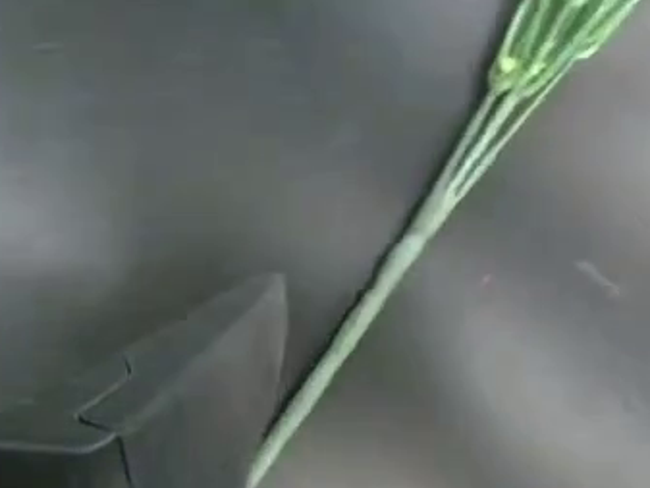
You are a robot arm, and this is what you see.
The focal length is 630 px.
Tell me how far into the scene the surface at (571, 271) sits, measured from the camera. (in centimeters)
18.2 centimeters.
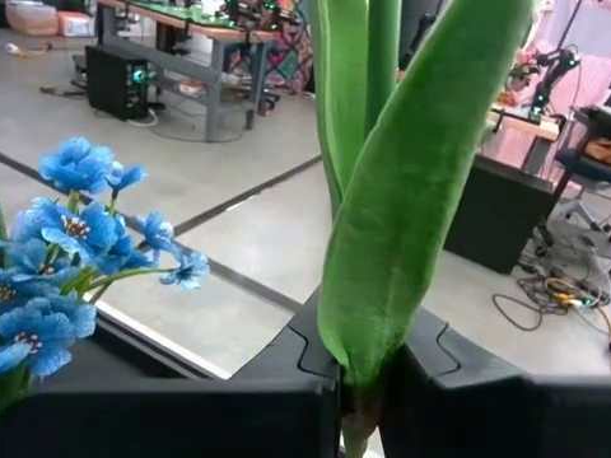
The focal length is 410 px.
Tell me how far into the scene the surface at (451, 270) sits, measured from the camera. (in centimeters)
238.7 centimeters.
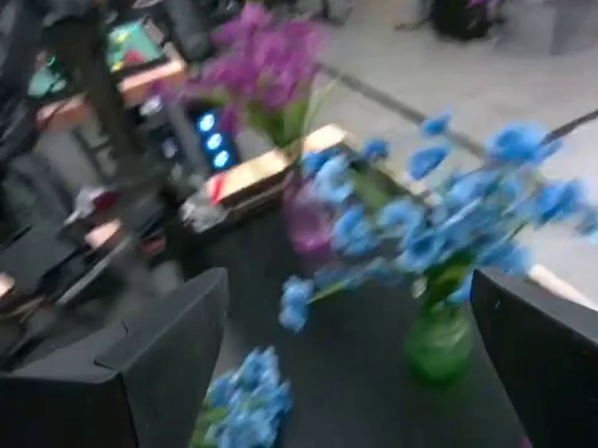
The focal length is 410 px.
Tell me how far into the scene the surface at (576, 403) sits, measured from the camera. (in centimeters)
6.8 centimeters.
